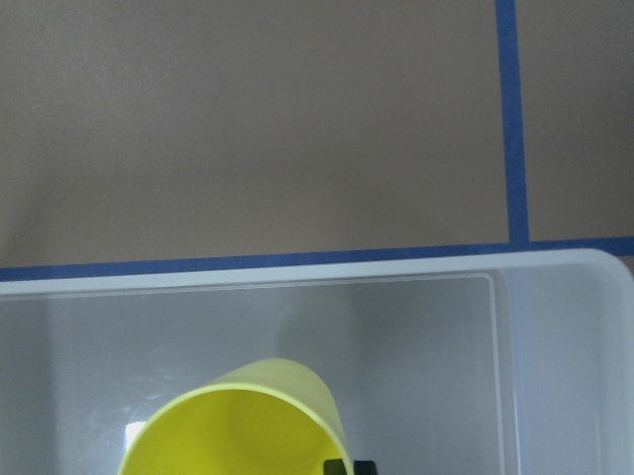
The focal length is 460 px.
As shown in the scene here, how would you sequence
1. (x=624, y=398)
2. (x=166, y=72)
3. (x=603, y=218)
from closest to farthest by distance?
(x=624, y=398), (x=603, y=218), (x=166, y=72)

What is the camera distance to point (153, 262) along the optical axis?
0.838 feet

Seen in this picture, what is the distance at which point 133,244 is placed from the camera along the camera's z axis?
25.7 cm

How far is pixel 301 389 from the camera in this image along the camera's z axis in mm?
179

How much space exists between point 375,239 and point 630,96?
14.6 cm

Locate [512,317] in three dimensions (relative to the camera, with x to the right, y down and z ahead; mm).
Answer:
(100, 40, 237)

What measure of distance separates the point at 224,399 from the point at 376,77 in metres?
0.180

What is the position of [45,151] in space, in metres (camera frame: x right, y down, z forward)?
(-0.155, -0.050, 0.262)

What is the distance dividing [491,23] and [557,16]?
0.032 meters

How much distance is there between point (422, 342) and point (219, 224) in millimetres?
126

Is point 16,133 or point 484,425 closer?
point 484,425

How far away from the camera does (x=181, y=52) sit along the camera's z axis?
0.831 feet

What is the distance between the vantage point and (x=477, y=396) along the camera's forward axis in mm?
239

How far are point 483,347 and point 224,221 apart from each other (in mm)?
153

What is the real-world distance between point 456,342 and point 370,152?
0.109m

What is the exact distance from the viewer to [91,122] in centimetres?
25.9

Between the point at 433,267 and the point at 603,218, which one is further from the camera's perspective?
the point at 603,218

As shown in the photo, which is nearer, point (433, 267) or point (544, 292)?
point (433, 267)

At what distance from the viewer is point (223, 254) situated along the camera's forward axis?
0.252 m

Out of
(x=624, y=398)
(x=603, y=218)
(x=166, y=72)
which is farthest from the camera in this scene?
(x=166, y=72)

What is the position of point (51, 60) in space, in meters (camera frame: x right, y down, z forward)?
(-0.152, -0.102, 0.261)

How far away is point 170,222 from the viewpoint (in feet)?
0.836

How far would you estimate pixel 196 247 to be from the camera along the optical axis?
254mm
